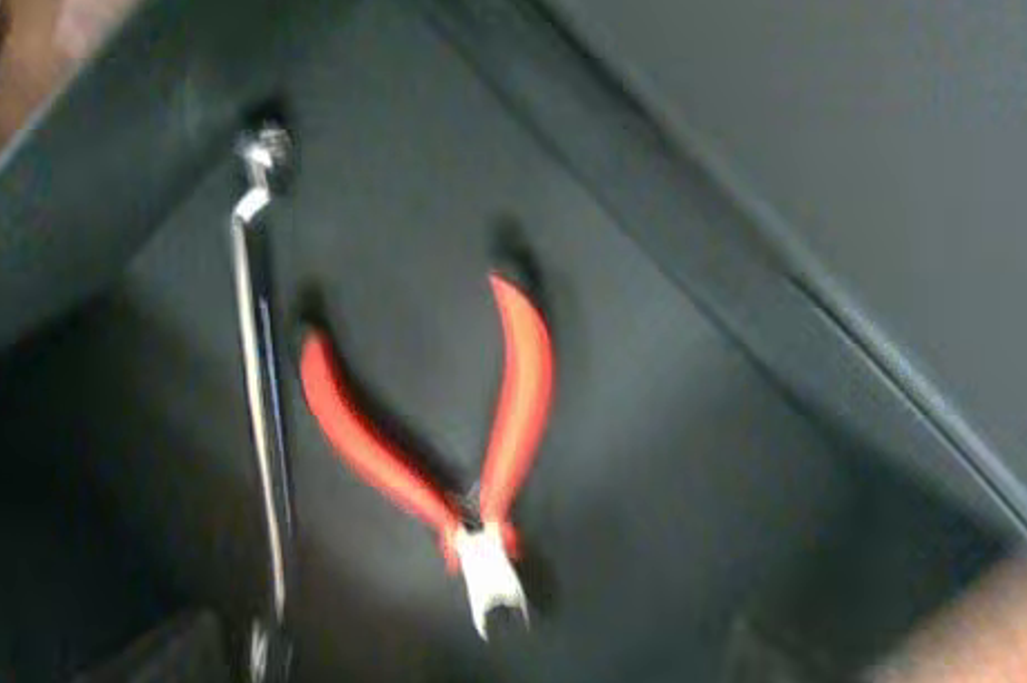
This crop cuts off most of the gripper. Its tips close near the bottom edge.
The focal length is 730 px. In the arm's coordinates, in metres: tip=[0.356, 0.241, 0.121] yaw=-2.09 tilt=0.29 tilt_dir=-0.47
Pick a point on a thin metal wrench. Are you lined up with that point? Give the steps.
Thin metal wrench: pixel (262, 369)
Going straight down, the gripper lands at: (481, 443)
Offset right in the picture: about -0.065 m
Offset up in the picture: about 0.021 m
Picture right, in the arm's axes = (cos(yaw), sin(yaw)) = (cos(-2.09), sin(-2.09)) = (-0.496, -0.868)
Picture up, in the arm's axes = (-sin(yaw), cos(yaw)) = (0.868, -0.496)
Move = offset right * picture right + offset up * picture up = -0.065 * (-0.496, -0.868) + 0.021 * (0.868, -0.496) = (0.050, 0.046) m
Target = tip + move = (0.356, 0.241) + (0.050, 0.046) = (0.406, 0.287) m
Length of the move = sqrt(0.050^2 + 0.046^2) = 0.068 m
Lined up (within 0.02 m)? 0.068 >= 0.02, so no
